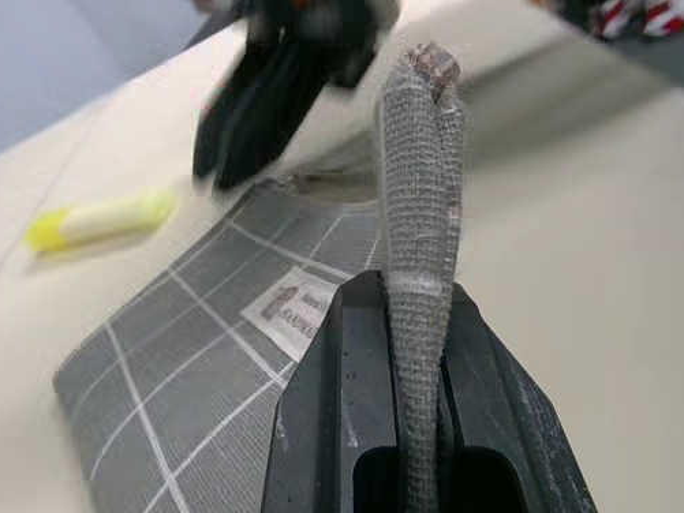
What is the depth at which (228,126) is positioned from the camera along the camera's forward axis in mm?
212

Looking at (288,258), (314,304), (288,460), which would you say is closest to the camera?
(288,460)

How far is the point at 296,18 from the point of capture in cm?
20.7

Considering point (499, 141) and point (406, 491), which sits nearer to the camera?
point (406, 491)

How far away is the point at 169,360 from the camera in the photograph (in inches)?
6.97

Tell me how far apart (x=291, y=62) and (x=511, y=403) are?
6.86 inches

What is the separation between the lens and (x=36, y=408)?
0.22m

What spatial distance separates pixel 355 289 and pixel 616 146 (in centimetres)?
14.3

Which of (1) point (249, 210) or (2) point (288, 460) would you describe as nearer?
(2) point (288, 460)

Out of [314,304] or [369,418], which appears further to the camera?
[314,304]

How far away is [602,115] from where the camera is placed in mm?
198

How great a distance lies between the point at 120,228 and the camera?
31.6 cm

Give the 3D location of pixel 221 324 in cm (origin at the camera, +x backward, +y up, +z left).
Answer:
(-18.6, -2.3, 4.1)

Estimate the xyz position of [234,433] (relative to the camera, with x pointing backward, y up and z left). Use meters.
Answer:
(-0.140, -0.045, 0.028)

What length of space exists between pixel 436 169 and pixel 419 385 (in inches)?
1.18

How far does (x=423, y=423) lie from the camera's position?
6.5 cm

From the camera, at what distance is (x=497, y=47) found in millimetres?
274

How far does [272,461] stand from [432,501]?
20 millimetres

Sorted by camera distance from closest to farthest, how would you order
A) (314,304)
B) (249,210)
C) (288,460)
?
(288,460) → (314,304) → (249,210)

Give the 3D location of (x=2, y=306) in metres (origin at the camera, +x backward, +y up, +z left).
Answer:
(-0.329, -0.031, 0.208)

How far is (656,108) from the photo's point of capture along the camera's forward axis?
0.19m

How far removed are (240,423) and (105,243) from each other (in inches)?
8.67

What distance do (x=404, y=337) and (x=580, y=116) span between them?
170 mm
